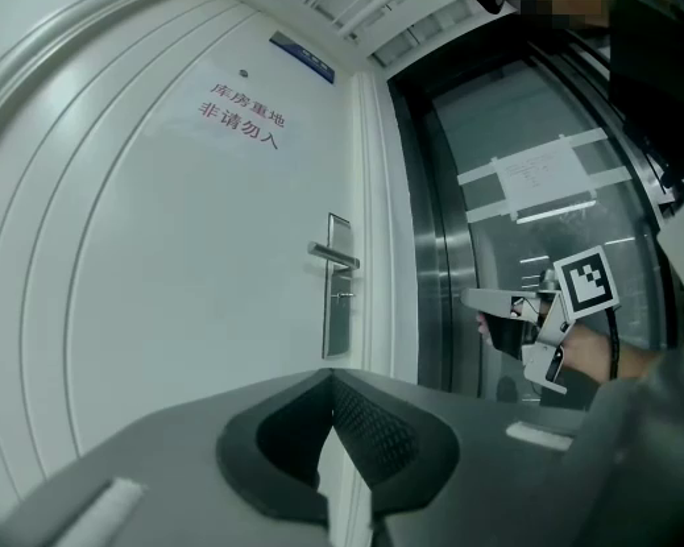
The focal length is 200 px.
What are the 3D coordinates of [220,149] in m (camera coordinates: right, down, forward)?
(-0.223, -0.231, 0.297)

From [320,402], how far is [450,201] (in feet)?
2.79

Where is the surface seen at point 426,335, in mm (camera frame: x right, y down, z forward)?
(274, 201, 606)

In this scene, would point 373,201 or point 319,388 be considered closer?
point 319,388

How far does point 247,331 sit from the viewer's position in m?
0.29

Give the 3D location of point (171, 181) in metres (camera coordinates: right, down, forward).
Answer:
(-0.268, -0.147, 0.238)

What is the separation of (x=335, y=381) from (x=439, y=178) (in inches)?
36.04

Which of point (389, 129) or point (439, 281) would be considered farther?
point (389, 129)

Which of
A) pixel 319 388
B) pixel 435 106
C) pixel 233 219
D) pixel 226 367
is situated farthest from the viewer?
pixel 435 106

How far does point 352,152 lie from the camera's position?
56.8 cm

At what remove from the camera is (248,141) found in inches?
13.27

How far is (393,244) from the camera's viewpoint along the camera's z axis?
0.53 metres

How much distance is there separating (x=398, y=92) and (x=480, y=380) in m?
1.45

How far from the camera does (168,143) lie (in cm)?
23.2

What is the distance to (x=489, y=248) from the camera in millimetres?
605

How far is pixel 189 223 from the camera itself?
0.837 ft

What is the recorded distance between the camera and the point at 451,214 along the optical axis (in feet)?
2.33

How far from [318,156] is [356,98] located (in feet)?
1.57

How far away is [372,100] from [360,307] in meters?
0.84

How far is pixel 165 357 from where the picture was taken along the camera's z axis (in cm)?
20.6

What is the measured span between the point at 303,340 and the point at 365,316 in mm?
158

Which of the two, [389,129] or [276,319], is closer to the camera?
[276,319]

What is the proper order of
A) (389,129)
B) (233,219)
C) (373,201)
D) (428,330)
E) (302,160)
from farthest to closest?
(389,129) → (428,330) → (373,201) → (302,160) → (233,219)
